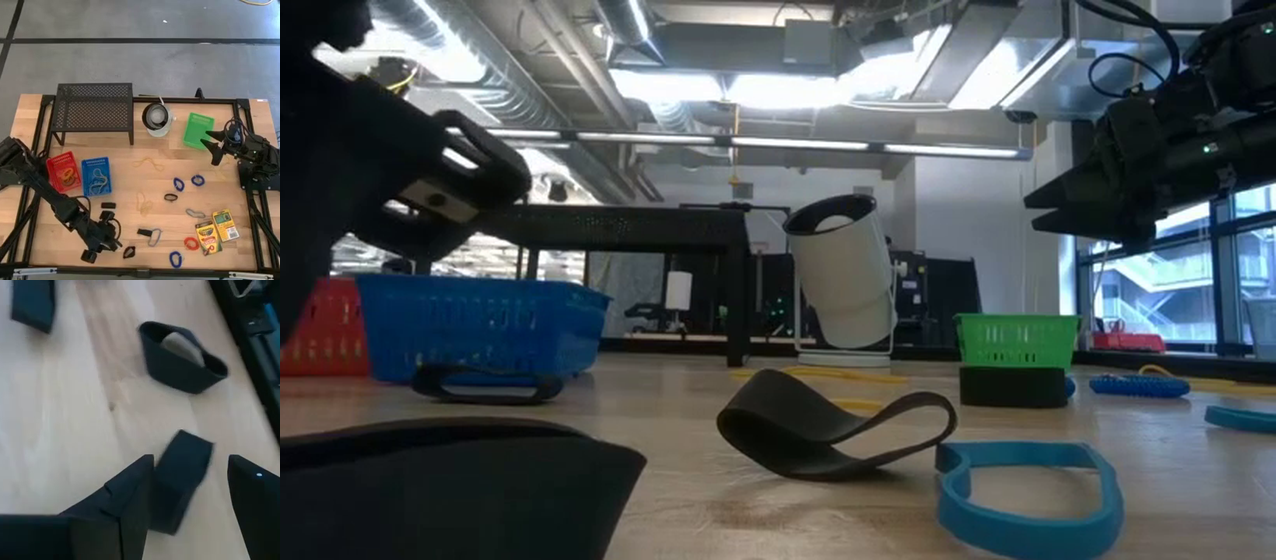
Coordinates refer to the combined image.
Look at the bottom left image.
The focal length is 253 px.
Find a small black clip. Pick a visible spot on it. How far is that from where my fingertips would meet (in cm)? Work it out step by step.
Where the fingertips would meet: at (190, 466), depth ≈ 11.0 cm
Small black clip: at (179, 480), depth ≈ 12.3 cm
Forward = object depth − fingertip depth = 12.3 − 11.0 = 1.3 cm
Right of the fingertips ≈ -0.4 cm
Down from the fingertips ≈ 0.9 cm
Distance = √(forward² + right² + down²) = √(1.3² + (-0.4)² + 0.9²) = 1.6 cm
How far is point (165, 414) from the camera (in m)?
0.147
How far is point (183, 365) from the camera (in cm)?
14.1
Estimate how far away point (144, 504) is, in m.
0.082
